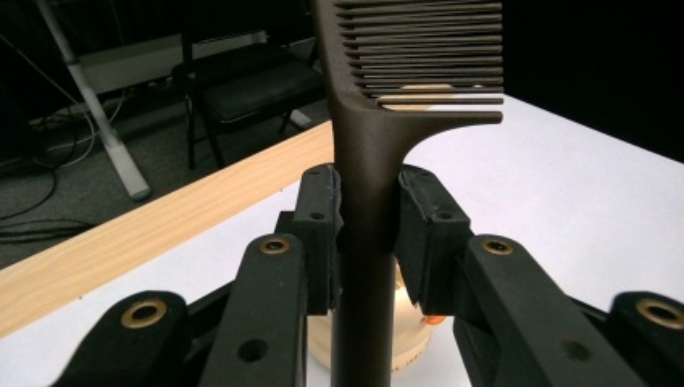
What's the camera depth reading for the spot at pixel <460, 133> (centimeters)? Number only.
47.2
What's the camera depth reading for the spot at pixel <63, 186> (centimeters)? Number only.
132.6
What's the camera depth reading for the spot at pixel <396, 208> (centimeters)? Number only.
10.2
